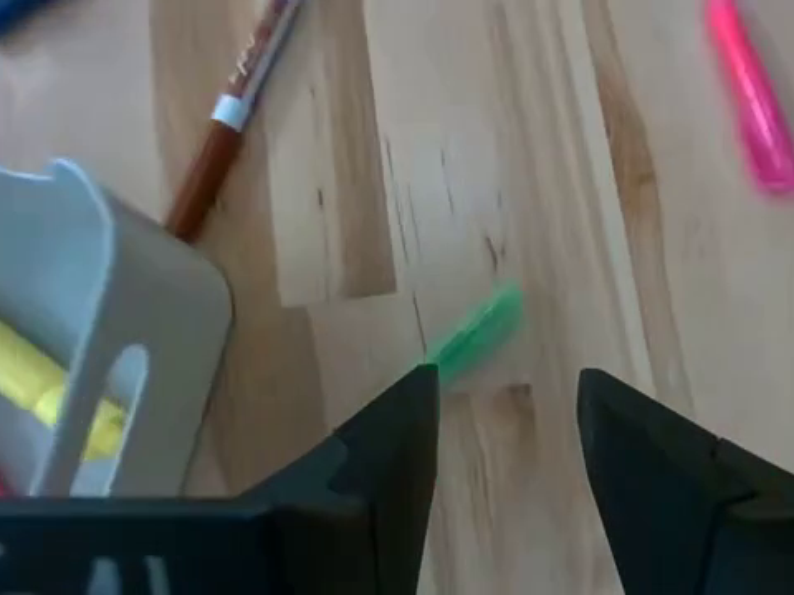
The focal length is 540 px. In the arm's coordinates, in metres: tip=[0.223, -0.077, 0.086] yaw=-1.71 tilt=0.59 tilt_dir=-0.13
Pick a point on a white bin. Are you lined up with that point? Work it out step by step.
White bin: at (111, 296)
Going straight down, the gripper lands at: (501, 412)
Gap right in the picture ≈ -0.093 m
Gap up in the picture ≈ 0.023 m
Picture right, in the arm's axes = (cos(yaw), sin(yaw)) = (cos(-1.71), sin(-1.71)) = (-0.139, -0.990)
Picture up, in the arm's axes = (-sin(yaw), cos(yaw)) = (0.990, -0.139)
Move = gap right · picture right + gap up · picture up = -0.093 · (-0.139, -0.990) + 0.023 · (0.990, -0.139) = (0.036, 0.089) m
Target = tip + move = (0.223, -0.077) + (0.036, 0.089) = (0.259, 0.012) m
Length of the move = √(0.036² + 0.089²) = 0.096 m
Lined up (within 0.02 m)? 0.096 ≥ 0.02, so no
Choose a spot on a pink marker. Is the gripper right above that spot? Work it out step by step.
Pink marker: at (761, 124)
Going straight down, the gripper lands at: (501, 412)
Gap right in the picture ≈ 0.098 m
Gap up in the picture ≈ 0.106 m
Picture right, in the arm's axes = (cos(yaw), sin(yaw)) = (cos(-1.71), sin(-1.71)) = (-0.139, -0.990)
Picture up, in the arm's axes = (-sin(yaw), cos(yaw)) = (0.990, -0.139)
Move = gap right · picture right + gap up · picture up = 0.098 · (-0.139, -0.990) + 0.106 · (0.990, -0.139) = (0.091, -0.112) m
Target = tip + move = (0.223, -0.077) + (0.091, -0.112) = (0.314, -0.189) m
Length of the move = √(0.091² + (-0.112)²) = 0.144 m
Lined up (within 0.02 m)? 0.144 ≥ 0.02, so no
